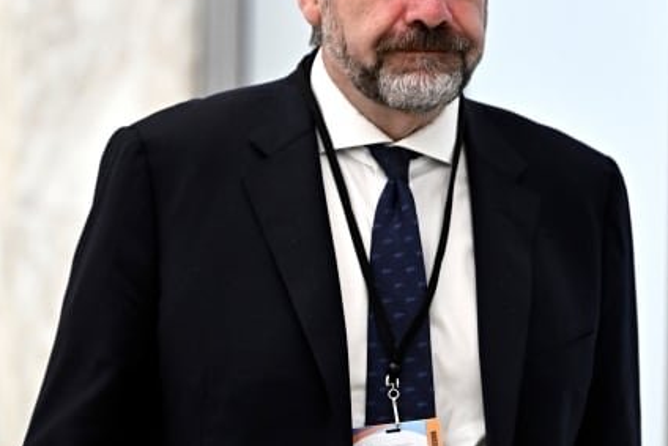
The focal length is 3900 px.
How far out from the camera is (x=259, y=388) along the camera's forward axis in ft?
19.5

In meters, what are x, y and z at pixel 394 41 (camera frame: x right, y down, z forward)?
(0.10, -0.28, 6.12)

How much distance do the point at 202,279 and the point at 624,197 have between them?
945 mm

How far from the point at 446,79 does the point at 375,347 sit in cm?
44

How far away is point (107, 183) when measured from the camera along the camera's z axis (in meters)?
6.20

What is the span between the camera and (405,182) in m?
6.32

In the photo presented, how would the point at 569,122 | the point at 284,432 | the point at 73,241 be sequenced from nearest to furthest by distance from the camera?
the point at 284,432, the point at 569,122, the point at 73,241

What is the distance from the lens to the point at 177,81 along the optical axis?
49.0 ft

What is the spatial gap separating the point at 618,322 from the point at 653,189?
4.05m

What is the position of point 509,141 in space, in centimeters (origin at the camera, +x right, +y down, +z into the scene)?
(30, -14, 661)

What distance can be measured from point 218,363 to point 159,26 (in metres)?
9.14

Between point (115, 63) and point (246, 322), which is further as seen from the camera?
point (115, 63)

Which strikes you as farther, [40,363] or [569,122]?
[40,363]

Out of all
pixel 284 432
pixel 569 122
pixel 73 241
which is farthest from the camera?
pixel 73 241

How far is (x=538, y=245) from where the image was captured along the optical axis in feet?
20.9

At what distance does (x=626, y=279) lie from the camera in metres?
6.61

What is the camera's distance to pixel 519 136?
665cm

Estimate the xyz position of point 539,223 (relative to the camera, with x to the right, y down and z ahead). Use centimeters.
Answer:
(34, 0, 640)

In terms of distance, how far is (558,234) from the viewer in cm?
647

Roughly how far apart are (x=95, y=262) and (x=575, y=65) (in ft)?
17.0

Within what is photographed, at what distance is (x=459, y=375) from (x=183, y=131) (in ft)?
2.05

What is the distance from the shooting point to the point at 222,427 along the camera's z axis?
19.4 ft

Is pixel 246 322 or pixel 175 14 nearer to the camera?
pixel 246 322
